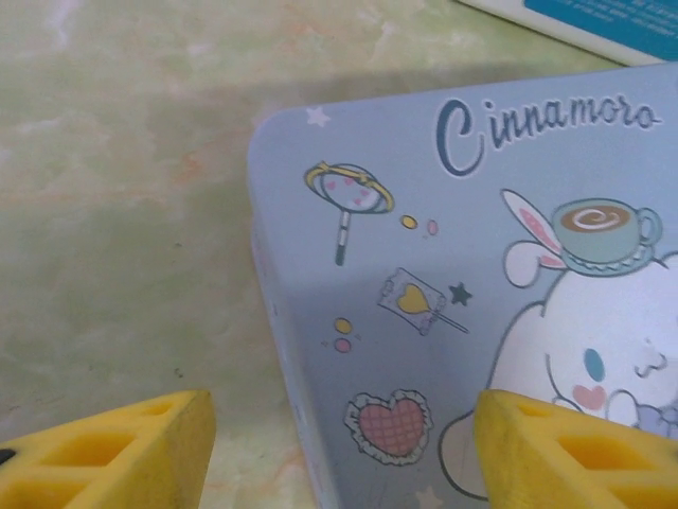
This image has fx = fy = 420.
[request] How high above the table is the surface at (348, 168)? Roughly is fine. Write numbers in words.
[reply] Seventy-five millimetres
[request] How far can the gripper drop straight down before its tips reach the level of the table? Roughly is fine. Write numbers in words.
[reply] Sixty-nine millimetres
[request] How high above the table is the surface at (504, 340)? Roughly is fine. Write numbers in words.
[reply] Seventy-four millimetres
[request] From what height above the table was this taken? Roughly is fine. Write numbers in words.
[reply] One hundred sixty-five millimetres
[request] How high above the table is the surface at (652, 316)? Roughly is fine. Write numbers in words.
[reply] Seventy-four millimetres
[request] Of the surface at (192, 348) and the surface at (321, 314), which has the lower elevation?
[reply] The surface at (192, 348)
